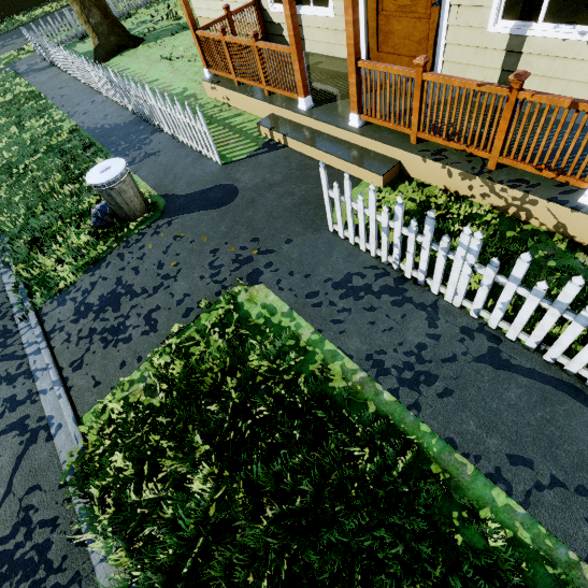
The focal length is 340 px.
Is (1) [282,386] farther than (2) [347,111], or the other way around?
(2) [347,111]

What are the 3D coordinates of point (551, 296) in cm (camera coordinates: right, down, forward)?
(263, 1, 362)

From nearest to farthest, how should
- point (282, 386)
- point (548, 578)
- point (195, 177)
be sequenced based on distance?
point (548, 578) → point (282, 386) → point (195, 177)

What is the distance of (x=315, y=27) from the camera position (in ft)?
22.5

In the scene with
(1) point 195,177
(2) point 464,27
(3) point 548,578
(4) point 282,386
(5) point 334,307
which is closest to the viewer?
(3) point 548,578

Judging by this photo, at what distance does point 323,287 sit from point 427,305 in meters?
1.20

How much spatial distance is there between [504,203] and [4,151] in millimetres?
11827

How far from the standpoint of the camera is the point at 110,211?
5.64m

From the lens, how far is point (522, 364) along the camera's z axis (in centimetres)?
333

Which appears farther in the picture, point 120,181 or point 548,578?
point 120,181

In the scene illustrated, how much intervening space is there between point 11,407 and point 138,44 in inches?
513

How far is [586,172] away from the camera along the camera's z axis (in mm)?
3874

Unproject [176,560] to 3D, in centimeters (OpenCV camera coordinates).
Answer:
(-100, 225, 303)

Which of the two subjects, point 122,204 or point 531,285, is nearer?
point 531,285

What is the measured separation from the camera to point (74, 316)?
493 cm

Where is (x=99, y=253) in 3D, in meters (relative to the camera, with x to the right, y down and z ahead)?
(-3.26, -0.69, 5.59)

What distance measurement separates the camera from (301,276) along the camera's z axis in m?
4.42

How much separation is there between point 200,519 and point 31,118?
488 inches

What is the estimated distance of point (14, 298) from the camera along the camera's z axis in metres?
5.49

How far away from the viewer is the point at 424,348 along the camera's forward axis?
11.8 feet

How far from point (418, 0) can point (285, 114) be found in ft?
8.74

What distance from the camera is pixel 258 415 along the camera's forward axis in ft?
11.7

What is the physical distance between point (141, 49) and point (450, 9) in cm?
1098
